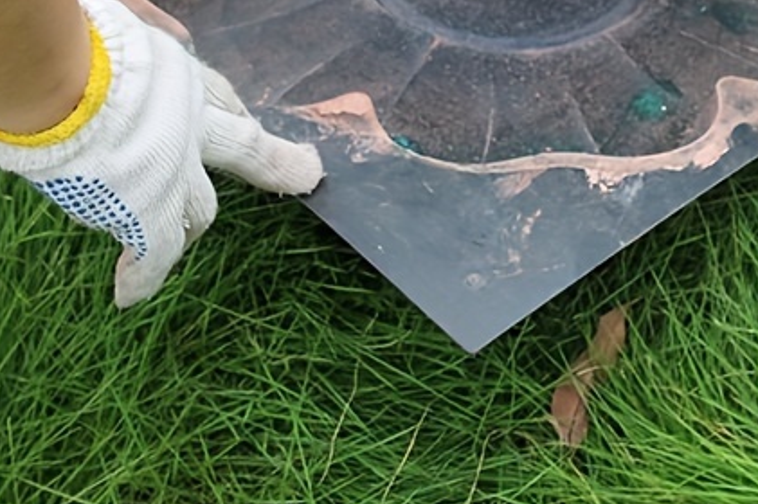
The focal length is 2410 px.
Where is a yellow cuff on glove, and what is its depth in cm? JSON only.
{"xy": [80, 110], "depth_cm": 104.8}
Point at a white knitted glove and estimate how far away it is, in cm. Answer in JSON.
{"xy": [146, 146], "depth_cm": 107.6}
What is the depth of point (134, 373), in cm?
120.6
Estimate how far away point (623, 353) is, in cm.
122.8
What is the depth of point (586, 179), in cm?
120.1
